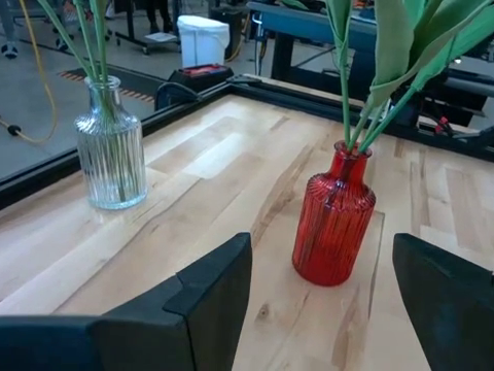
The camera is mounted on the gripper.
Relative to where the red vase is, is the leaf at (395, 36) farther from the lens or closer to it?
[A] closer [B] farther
A
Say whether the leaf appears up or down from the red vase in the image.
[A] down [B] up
B
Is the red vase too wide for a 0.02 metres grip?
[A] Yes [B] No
A
